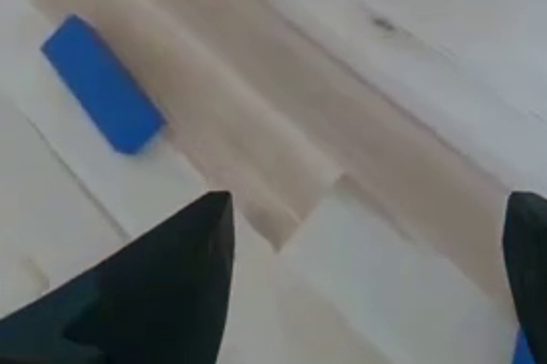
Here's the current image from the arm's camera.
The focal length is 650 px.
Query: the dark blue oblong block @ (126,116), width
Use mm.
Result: Edge to edge, the dark blue oblong block @ (126,116) spans 27 millimetres.
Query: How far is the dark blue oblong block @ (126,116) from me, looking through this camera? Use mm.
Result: Relative to the camera, the dark blue oblong block @ (126,116) sits at a depth of 298 millimetres.
